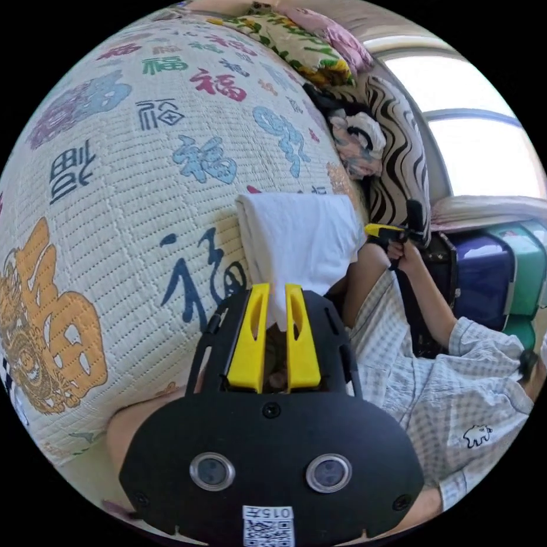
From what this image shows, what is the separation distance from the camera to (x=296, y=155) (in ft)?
0.943

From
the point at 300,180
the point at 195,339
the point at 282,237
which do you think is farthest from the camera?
the point at 300,180

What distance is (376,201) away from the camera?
0.551 metres

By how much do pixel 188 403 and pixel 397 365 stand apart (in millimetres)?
428

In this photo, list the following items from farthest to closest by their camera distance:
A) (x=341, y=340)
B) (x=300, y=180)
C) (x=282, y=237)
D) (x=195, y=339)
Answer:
1. (x=300, y=180)
2. (x=282, y=237)
3. (x=195, y=339)
4. (x=341, y=340)

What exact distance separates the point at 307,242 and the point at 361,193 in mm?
558

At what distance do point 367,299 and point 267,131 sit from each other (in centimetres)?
46.7

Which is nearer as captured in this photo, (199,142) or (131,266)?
(131,266)

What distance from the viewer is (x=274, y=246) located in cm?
18.4

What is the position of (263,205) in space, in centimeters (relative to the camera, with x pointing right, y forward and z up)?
(-1.1, 17.9, 7.7)

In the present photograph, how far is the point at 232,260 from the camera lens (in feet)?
0.609

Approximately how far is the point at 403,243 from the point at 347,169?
0.346 meters

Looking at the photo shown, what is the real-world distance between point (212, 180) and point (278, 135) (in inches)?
7.70

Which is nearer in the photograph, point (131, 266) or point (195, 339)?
point (131, 266)

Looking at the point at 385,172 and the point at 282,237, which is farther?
the point at 385,172

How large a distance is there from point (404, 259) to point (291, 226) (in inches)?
13.42

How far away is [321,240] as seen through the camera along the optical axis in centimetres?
24.3

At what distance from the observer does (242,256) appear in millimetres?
195

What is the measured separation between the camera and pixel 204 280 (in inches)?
6.36

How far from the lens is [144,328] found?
0.381ft

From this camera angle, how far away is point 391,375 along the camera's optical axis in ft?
0.862

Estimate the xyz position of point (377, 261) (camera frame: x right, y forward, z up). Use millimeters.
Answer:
(322, 450, 40)

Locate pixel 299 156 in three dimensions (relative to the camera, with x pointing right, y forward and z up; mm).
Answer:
(52, 293, 243)
